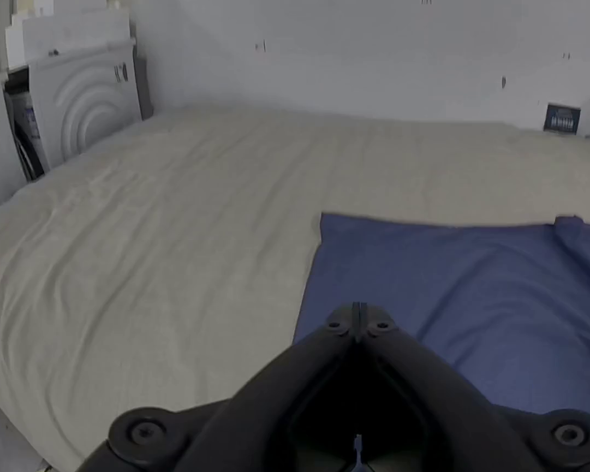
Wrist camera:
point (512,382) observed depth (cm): 26.5
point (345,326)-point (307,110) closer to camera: point (345,326)
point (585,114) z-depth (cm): 81.2
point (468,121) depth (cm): 97.7
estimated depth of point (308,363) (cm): 8.0
